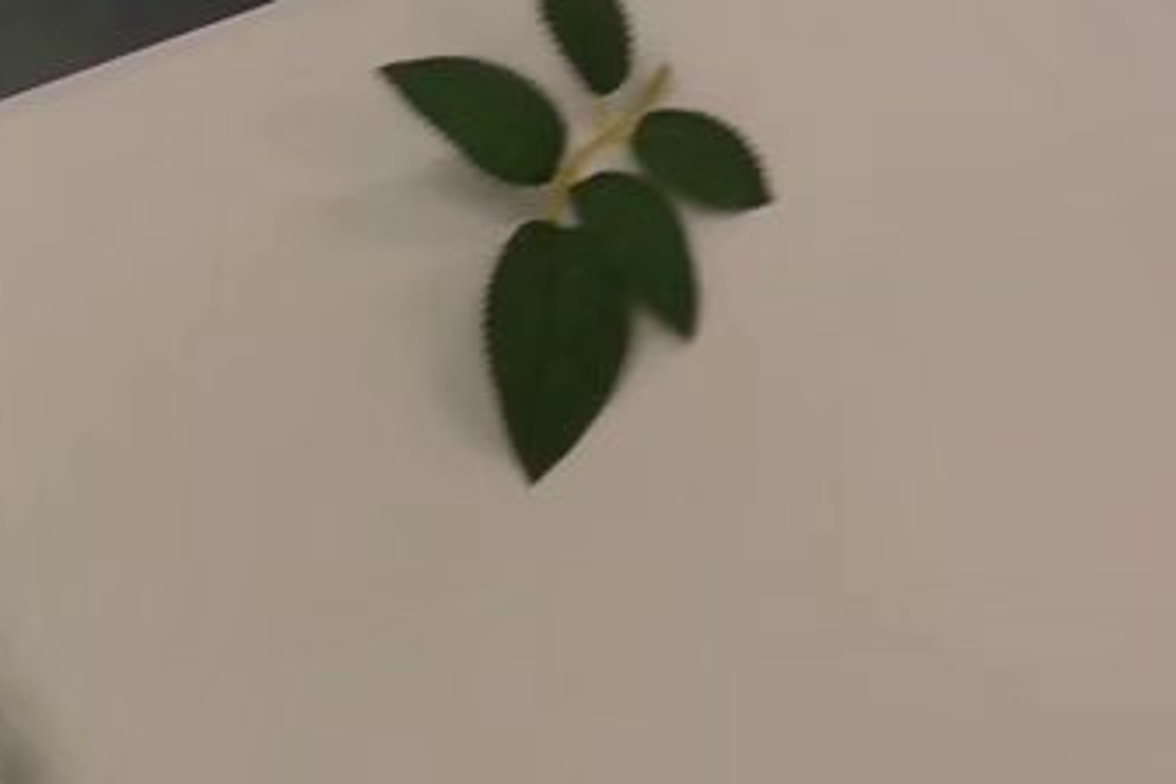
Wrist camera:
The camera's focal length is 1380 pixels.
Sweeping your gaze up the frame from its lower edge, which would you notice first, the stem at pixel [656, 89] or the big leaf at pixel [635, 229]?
the big leaf

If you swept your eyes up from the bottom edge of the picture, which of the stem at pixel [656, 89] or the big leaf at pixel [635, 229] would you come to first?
the big leaf

